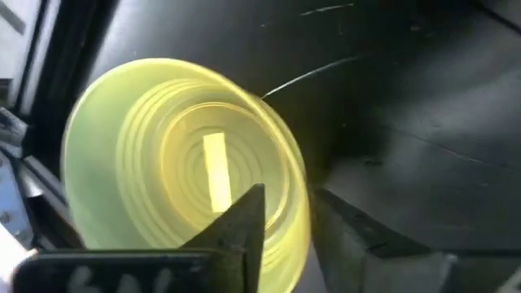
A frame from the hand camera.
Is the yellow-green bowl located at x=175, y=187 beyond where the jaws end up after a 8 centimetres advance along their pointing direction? No.
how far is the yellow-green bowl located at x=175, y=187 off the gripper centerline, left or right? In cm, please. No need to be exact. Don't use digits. Six centimetres to the left.
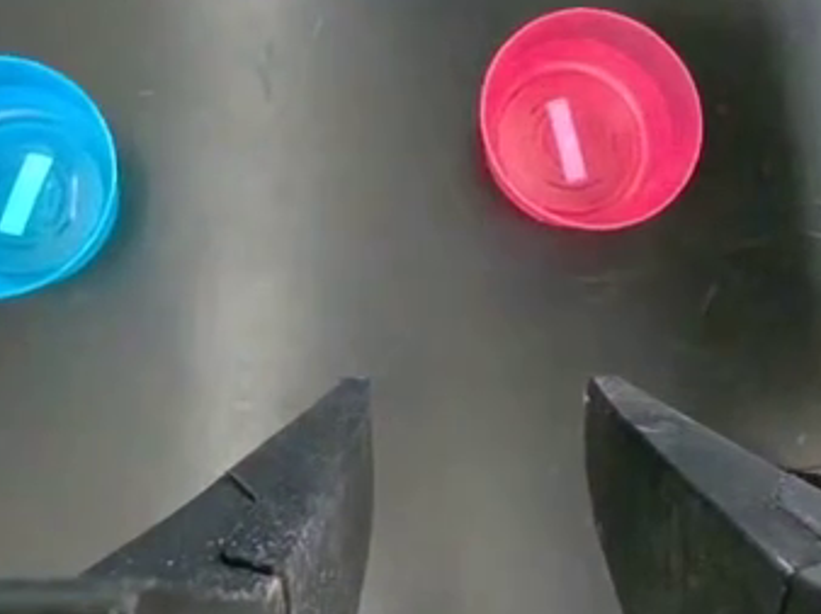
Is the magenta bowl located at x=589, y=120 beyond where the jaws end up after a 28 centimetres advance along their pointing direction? Yes.
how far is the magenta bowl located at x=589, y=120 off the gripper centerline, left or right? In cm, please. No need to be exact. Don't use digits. Eight centimetres to the right.
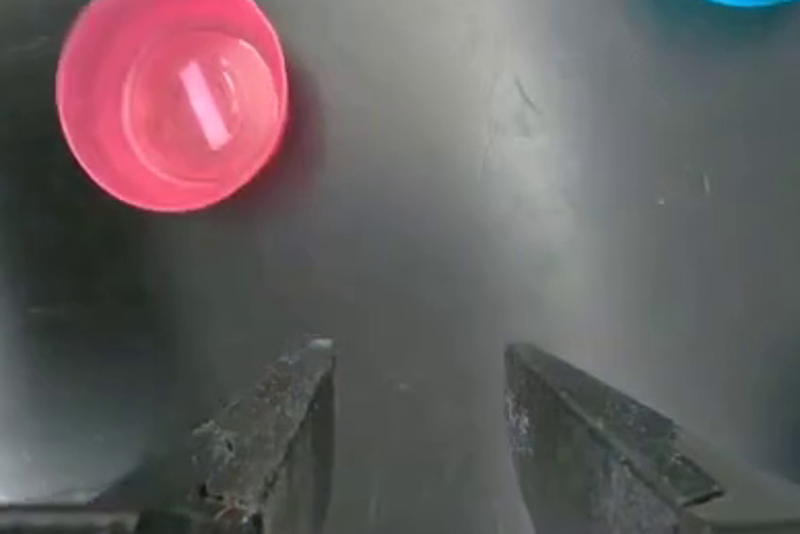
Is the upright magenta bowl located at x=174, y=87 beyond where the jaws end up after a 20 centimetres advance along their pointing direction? Yes.
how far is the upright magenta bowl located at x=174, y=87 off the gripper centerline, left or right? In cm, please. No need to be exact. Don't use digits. Eleven centimetres to the left.
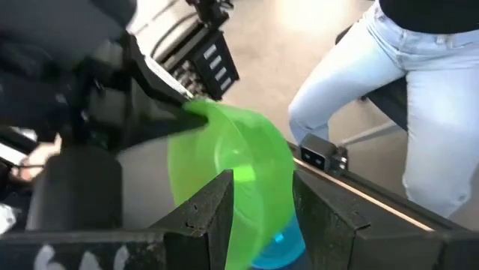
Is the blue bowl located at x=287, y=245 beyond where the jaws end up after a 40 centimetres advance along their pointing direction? No.
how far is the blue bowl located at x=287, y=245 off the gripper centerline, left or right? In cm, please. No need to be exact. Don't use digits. Five centimetres to the right.
